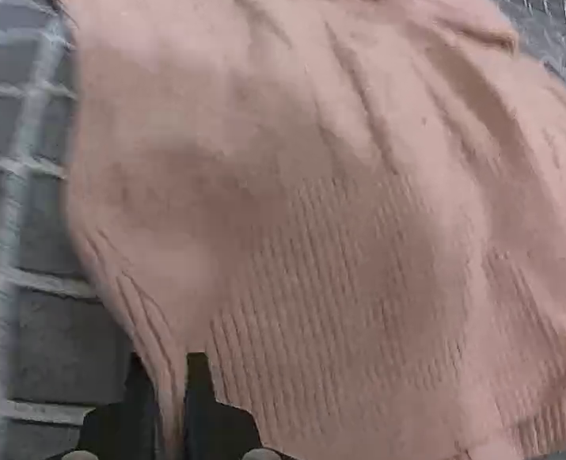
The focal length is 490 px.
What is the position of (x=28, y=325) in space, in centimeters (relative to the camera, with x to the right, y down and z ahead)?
(-7.1, 2.7, 12.3)

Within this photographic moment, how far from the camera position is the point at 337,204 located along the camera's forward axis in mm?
152

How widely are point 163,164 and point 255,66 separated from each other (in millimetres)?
66

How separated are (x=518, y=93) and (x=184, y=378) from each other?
236 millimetres

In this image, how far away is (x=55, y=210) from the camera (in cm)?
13.7

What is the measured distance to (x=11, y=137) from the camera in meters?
0.144

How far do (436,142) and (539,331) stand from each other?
0.081 metres

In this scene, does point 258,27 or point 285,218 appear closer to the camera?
point 285,218

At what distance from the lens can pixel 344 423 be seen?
0.120 meters

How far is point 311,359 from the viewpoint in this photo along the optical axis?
12.7 cm

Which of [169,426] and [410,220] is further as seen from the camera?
[410,220]

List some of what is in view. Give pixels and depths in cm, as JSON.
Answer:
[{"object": "pink knit sweater", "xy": [330, 168], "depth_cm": 15.9}]

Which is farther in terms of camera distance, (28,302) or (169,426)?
(28,302)

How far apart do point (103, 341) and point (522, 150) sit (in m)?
0.184

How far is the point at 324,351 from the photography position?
5.06 inches

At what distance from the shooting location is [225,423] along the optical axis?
0.287ft

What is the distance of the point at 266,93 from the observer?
0.173 m

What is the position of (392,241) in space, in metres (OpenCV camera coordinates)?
(0.034, 0.003, 0.150)
